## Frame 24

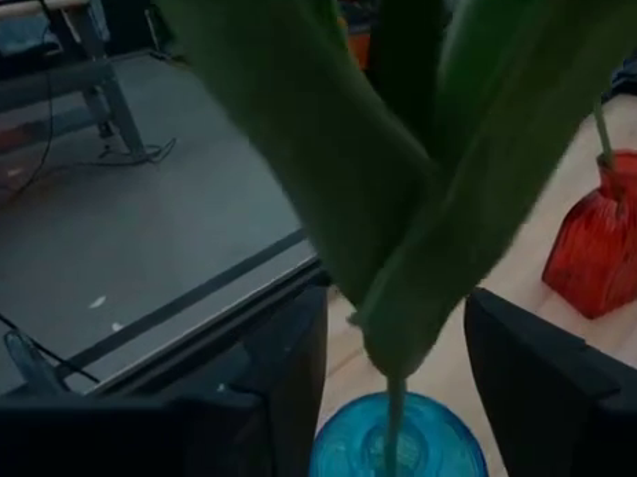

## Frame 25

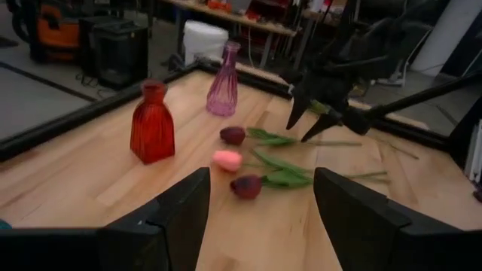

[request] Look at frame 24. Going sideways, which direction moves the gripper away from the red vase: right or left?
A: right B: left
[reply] B
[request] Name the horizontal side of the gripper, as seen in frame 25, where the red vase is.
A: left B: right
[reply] A
